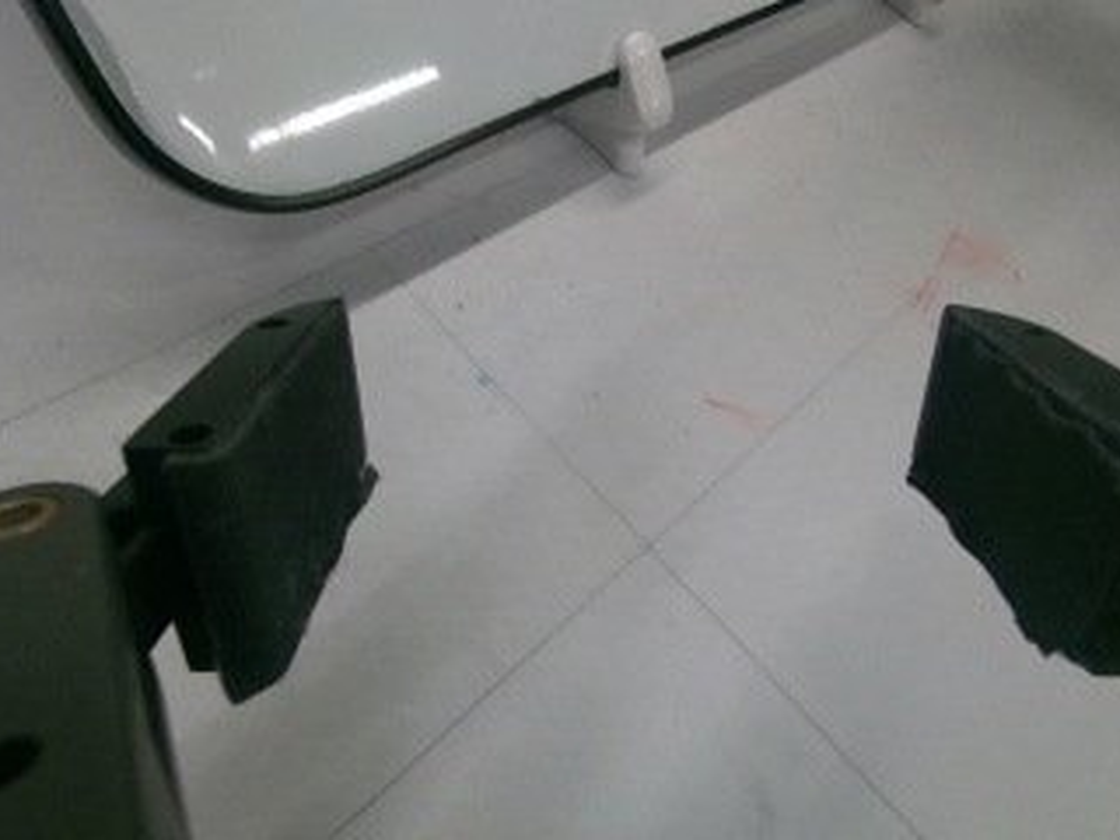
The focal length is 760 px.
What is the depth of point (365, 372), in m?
0.158
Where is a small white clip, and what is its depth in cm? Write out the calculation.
Location: (614, 117)
Edges: (594, 150), (664, 67)
Size in the image = sqrt((664 - 594)^2 + (150 - 67)^2) = 109 px
Physical size: about 2.9 cm
Depth = focal length * physical size / size in the image = 760 * 2.9 / 109 = 20.2 cm
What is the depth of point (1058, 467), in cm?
8.0
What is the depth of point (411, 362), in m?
0.162
